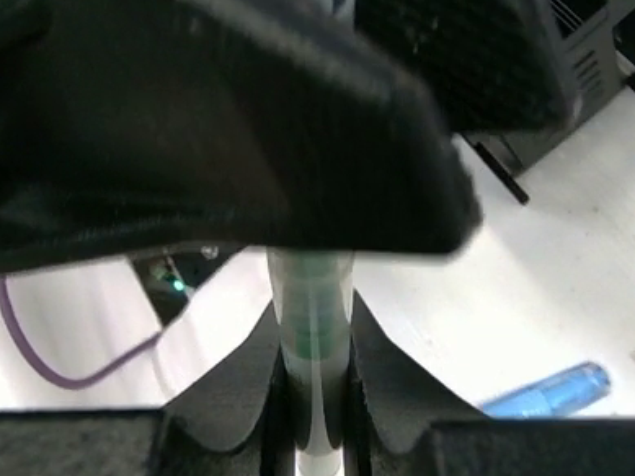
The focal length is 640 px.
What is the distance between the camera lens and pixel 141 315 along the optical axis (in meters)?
0.56

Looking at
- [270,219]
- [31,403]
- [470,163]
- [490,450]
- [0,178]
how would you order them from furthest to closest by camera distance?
[31,403]
[470,163]
[0,178]
[270,219]
[490,450]

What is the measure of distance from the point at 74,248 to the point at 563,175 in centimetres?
38.6

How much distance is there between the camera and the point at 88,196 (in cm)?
7.6

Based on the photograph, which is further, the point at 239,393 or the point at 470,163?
the point at 470,163

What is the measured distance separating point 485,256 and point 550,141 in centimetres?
8.6

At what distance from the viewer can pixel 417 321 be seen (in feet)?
1.44

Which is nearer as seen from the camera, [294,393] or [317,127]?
[317,127]

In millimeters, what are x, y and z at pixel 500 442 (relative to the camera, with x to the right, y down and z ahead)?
(9, 11, 34)

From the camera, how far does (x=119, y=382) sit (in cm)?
54.8

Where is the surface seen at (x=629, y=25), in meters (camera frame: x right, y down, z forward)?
(0.168, -0.115, 0.336)

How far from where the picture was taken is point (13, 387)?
60.8 cm

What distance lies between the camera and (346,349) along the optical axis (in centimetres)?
9.9

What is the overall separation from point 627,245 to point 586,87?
4.03 inches

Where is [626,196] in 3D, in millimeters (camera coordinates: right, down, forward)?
(191, -26, 391)

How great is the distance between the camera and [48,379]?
0.57 m

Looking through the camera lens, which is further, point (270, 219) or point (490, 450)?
point (270, 219)

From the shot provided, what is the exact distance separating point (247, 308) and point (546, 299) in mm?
220

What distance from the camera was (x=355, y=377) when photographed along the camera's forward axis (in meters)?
0.09

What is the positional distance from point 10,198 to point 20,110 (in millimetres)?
15

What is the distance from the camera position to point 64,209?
0.256 feet

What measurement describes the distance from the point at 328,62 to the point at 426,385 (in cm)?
5.4

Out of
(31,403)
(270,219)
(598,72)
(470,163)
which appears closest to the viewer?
(270,219)
